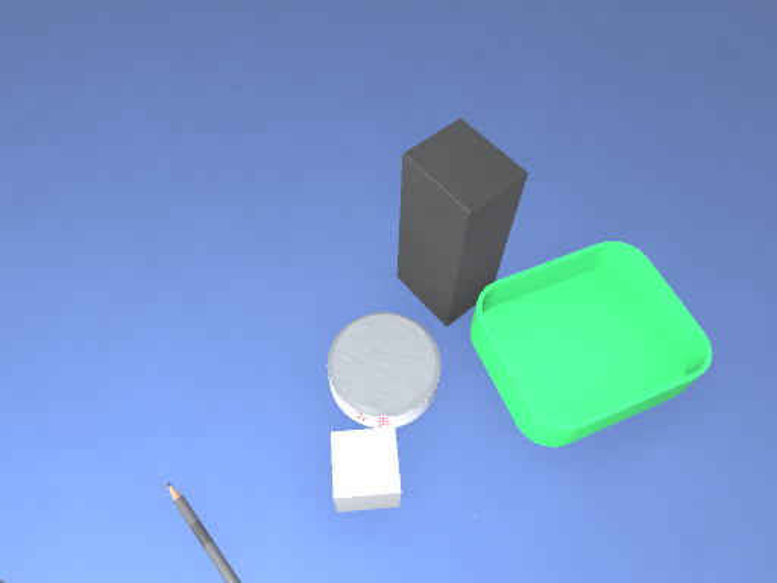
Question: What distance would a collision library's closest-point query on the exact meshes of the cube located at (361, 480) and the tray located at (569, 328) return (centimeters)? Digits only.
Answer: 9.3

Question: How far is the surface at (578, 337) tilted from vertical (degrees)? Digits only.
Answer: 90

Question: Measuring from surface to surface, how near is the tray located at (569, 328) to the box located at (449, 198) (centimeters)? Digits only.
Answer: 0.6

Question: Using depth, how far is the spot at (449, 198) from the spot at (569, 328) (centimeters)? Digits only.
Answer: 18.7

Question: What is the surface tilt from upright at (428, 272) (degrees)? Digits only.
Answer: 0

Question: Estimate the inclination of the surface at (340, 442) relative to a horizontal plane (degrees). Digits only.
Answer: 0

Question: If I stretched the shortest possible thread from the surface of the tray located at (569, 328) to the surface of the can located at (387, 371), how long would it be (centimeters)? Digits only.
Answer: 3.6

